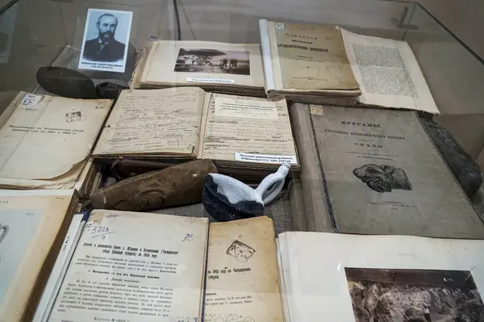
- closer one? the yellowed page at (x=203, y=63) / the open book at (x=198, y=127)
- The open book, it seems.
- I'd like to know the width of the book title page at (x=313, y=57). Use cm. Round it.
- Something like 16 centimeters.
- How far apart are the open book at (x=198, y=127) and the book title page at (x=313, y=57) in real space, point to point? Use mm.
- Roughly 329 millimeters in a straight line.
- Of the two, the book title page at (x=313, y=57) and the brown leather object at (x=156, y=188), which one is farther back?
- The farther one is the book title page.
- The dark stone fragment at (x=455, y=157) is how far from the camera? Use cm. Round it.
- It's roughly 108 centimeters from the lens.
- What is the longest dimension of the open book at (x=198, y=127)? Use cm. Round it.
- About 33 centimeters.
